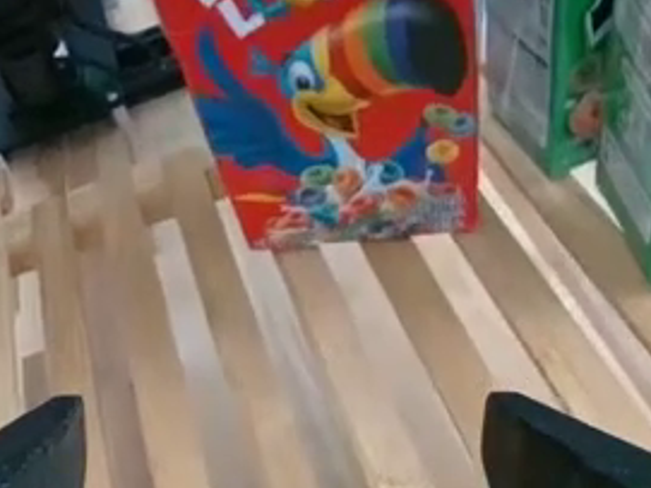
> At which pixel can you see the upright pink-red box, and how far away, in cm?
(x=313, y=56), 20 centimetres
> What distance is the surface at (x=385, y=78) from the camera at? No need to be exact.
21 centimetres
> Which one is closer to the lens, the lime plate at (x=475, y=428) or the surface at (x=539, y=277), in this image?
not in view
